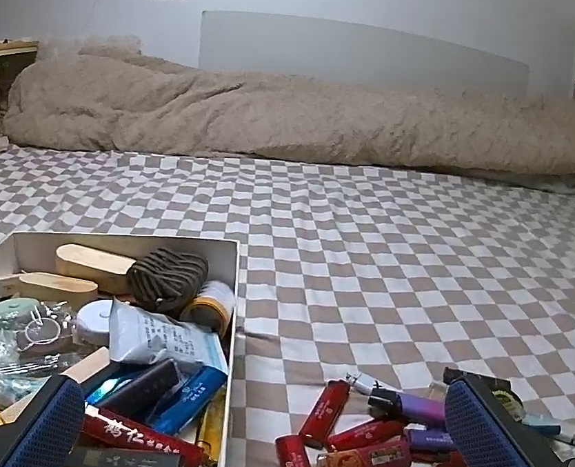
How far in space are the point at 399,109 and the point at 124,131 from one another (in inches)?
29.30

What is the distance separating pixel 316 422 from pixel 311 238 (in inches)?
15.79

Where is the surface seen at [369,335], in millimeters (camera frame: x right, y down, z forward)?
(96, 119, 484)

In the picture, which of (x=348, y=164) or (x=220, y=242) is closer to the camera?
(x=220, y=242)

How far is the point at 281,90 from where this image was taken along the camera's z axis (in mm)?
1180

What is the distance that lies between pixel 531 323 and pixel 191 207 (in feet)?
2.00

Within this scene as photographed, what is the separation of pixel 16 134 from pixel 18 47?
0.32m

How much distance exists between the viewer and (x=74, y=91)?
1.05 m

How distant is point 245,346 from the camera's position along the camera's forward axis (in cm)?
44.6

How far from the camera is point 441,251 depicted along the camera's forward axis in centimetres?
70.2

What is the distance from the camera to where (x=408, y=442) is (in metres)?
0.32

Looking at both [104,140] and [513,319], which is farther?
[104,140]

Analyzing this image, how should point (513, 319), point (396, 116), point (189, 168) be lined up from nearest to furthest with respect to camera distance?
point (513, 319)
point (189, 168)
point (396, 116)

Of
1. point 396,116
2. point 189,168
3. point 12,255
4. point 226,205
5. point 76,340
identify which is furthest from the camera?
point 396,116

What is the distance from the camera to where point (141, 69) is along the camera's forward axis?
1.13 meters

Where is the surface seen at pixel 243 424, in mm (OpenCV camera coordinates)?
(-37, 168, 347)

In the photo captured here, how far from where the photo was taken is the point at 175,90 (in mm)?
1139

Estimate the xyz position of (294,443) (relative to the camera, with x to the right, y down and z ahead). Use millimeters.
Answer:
(7, 171, 317)

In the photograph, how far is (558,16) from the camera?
4.017 feet

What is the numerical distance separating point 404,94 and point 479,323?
0.81 metres

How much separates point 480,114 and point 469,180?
0.701ft

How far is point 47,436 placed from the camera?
0.258 ft

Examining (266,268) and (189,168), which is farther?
(189,168)
